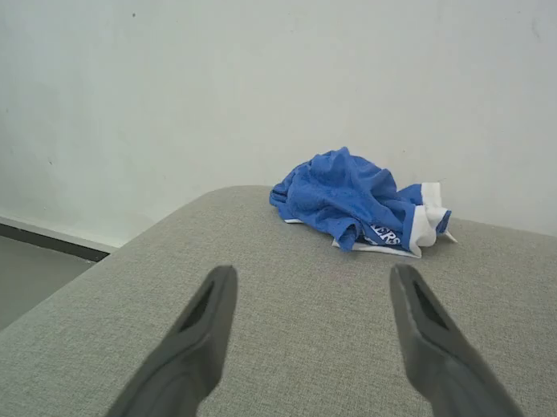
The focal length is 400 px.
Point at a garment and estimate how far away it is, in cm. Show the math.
Pixel: (339, 196)
Edge pixels: (348, 251), (380, 168)
Span in the image = sqrt((380 - 348)^2 + (251 - 168)^2) = 89 px
Actual span ≈ 8.8 cm
Depth = focal length * actual span / span in the image = 400 * 8.8 / 89 = 39.6 cm
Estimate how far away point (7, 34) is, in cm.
82.0
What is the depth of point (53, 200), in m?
1.027
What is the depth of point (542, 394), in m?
0.256
